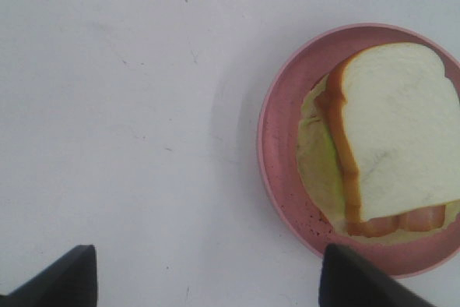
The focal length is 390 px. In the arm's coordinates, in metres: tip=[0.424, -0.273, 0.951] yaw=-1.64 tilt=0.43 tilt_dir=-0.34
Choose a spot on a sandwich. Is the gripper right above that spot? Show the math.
Sandwich: pixel (377, 152)
Going straight down, the gripper lands at: (174, 221)
Gap right in the picture ≈ 0.152 m
Gap up in the picture ≈ 0.057 m
Picture right, in the arm's axes = (cos(yaw), sin(yaw)) = (cos(-1.64), sin(-1.64)) = (-0.069, -0.998)
Picture up, in the arm's axes = (-sin(yaw), cos(yaw)) = (0.998, -0.069)
Move = gap right * picture right + gap up * picture up = 0.152 * (-0.069, -0.998) + 0.057 * (0.998, -0.069) = (0.046, -0.156) m
Target = tip + move = (0.424, -0.273) + (0.046, -0.156) = (0.470, -0.429) m
Distance to move = sqrt(0.046^2 + (-0.156)^2) = 0.163 m
Lined up (within 0.02 m)? 0.163 >= 0.02, so no
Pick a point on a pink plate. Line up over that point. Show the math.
Pink plate: pixel (412, 257)
Going straight down, the gripper lands at: (174, 221)
Gap right in the picture ≈ 0.198 m
Gap up in the picture ≈ -0.028 m
Picture right, in the arm's axes = (cos(yaw), sin(yaw)) = (cos(-1.64), sin(-1.64)) = (-0.069, -0.998)
Picture up, in the arm's axes = (-sin(yaw), cos(yaw)) = (0.998, -0.069)
Move = gap right * picture right + gap up * picture up = 0.198 * (-0.069, -0.998) + (-0.028) * (0.998, -0.069) = (-0.042, -0.196) m
Target = tip + move = (0.424, -0.273) + (-0.042, -0.196) = (0.382, -0.469) m
Distance to move = sqrt((-0.042)^2 + (-0.196)^2) = 0.200 m
Lined up before the move (within 0.02 m)? 0.200 >= 0.02, so no
